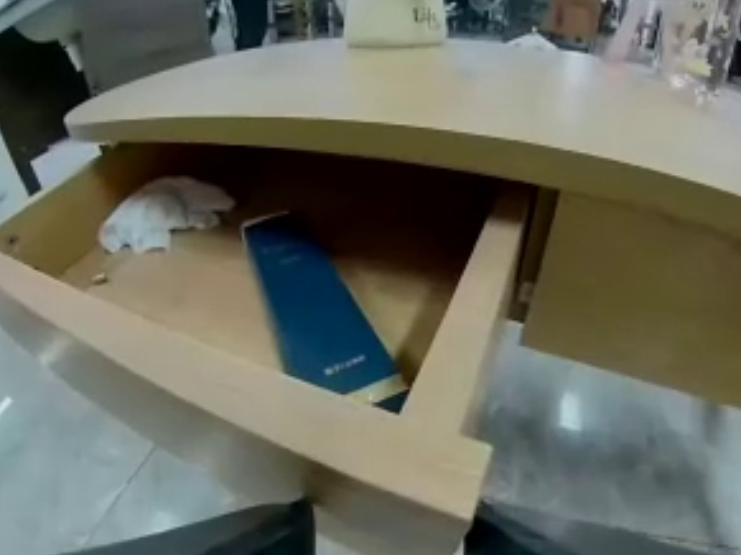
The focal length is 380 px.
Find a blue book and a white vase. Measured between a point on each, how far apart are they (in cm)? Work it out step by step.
Blue book: pixel (332, 350), depth ≈ 17.3 cm
White vase: pixel (388, 14), depth ≈ 35.8 cm
Offset in the image plane ≈ 35.3 cm
Depth offset = 35.8 - 17.3 = 18.5 cm
Distance = √(offset in the image plane² + depth offset²) = √(35.3² + 18.5²) = 39.9 cm
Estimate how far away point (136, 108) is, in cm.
22.3
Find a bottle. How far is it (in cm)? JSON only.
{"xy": [683, 14], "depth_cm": 25.8}
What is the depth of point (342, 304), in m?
0.193
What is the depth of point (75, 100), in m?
1.227
